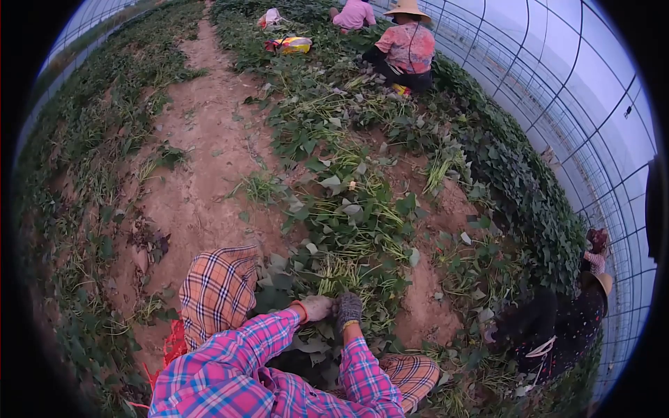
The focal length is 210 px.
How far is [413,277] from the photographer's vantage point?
2.617 feet

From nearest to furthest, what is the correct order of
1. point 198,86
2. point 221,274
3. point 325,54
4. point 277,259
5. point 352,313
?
point 221,274 < point 352,313 < point 277,259 < point 198,86 < point 325,54

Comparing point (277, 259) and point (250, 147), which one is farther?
point (250, 147)

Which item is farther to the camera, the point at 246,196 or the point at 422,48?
the point at 422,48

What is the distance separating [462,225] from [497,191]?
0.506m

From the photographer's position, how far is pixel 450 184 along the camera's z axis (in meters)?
1.096

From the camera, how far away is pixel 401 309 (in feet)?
2.458

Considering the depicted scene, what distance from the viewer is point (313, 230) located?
34.83 inches

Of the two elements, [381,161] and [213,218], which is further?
[381,161]

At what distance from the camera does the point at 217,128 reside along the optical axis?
1.038 metres

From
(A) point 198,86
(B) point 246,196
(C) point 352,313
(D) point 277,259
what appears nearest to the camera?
(C) point 352,313

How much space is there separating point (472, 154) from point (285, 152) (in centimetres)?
123.4

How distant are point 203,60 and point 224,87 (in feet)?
2.359

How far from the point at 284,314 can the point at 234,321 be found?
0.440ft

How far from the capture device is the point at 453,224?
3.351 ft

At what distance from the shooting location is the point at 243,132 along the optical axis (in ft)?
3.645

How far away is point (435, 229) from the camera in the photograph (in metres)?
1.057

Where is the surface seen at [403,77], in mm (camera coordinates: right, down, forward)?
(475, -952, 1287)

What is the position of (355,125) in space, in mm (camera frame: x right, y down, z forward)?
(117, -538, 1293)

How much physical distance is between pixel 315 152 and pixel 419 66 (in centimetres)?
106.0

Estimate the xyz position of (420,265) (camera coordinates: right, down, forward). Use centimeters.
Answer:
(34.2, 23.6, 82.1)

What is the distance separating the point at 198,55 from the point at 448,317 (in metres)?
3.009

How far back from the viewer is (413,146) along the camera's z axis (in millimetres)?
1134
